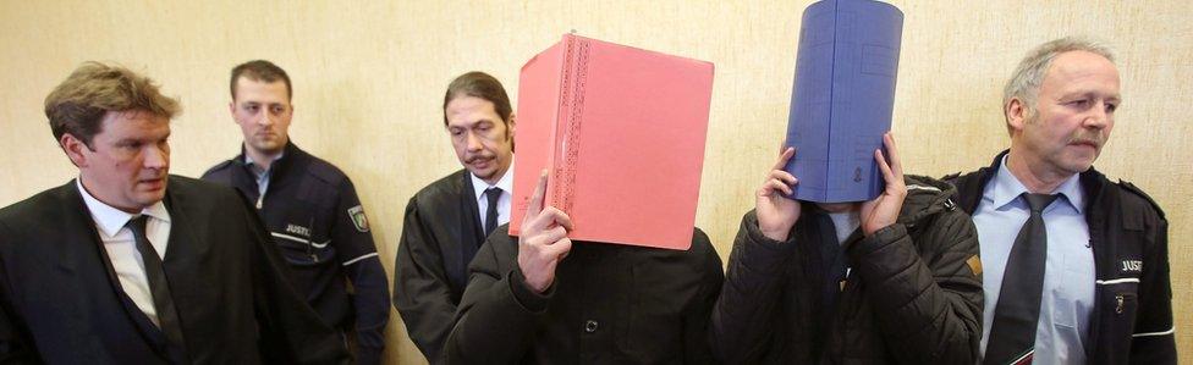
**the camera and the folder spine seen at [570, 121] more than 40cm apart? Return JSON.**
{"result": true}

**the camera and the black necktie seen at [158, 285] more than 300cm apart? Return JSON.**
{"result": false}

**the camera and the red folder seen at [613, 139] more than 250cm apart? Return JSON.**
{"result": false}

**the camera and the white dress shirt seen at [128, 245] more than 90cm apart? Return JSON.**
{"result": true}

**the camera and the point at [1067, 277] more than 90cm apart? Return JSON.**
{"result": true}

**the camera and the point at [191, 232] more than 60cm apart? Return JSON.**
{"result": true}

